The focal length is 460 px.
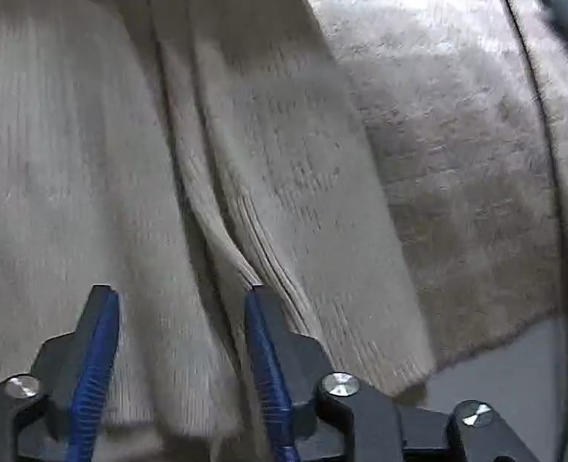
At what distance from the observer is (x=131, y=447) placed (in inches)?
5.00

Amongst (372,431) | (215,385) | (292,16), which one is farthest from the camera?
(292,16)

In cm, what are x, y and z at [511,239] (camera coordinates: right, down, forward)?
(10.6, 0.6, 19.4)

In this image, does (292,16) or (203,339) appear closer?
(203,339)

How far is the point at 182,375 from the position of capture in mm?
133

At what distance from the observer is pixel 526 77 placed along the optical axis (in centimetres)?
24.8

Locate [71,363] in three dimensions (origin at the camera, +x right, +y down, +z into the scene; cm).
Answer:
(-4.1, 2.8, 8.3)

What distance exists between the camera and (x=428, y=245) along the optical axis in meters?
0.184

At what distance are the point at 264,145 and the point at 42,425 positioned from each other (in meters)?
0.126

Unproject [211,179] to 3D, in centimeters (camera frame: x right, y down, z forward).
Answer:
(-2.5, -1.8, 15.9)

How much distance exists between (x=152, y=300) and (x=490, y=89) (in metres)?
0.209

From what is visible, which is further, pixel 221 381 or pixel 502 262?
pixel 502 262

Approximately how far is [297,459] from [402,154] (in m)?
0.155

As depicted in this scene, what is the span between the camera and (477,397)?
16.3 cm

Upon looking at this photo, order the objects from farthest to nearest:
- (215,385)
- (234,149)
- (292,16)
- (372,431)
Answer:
(292,16), (234,149), (215,385), (372,431)

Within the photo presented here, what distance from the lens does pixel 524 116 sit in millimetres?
231

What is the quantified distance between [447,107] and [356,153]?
0.244ft

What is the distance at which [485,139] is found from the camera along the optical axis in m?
0.216

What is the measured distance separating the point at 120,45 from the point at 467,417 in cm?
18.7

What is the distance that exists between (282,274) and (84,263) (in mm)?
65

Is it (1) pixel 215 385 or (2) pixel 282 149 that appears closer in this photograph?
(1) pixel 215 385

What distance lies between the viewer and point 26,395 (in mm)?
69

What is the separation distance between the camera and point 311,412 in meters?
0.080
